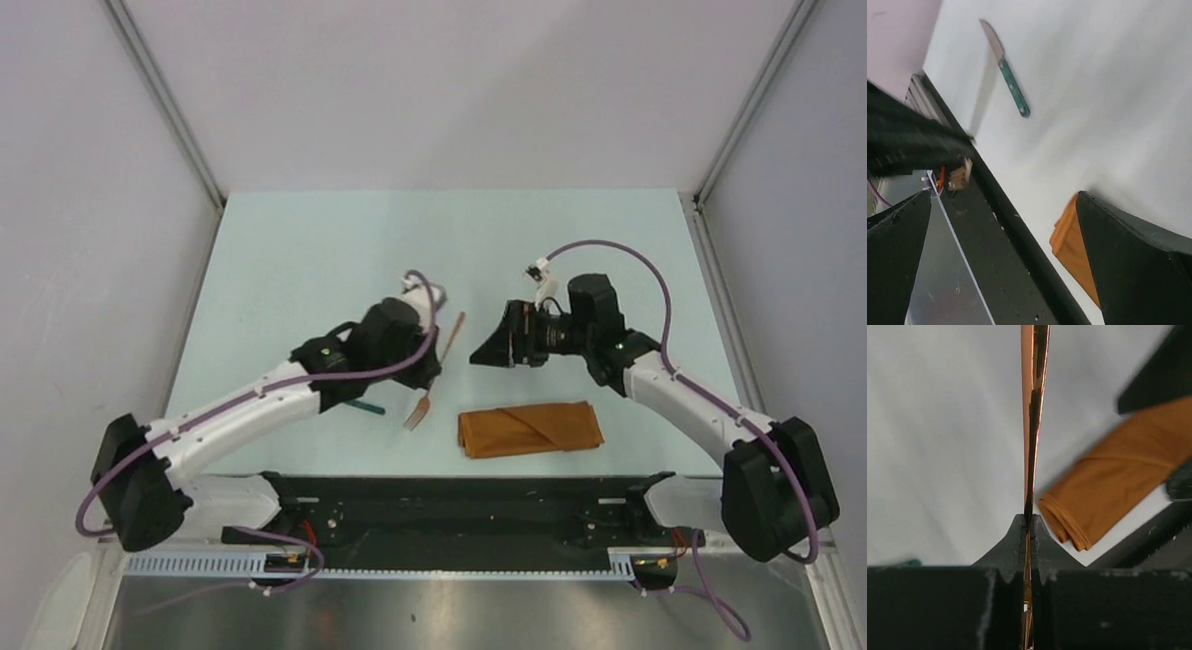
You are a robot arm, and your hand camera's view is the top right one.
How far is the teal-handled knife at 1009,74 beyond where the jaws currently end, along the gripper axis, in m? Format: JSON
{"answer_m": 0.279}
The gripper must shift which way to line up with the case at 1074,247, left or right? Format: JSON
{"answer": "right"}
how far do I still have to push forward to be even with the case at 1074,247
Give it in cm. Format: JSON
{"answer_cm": 2.8}
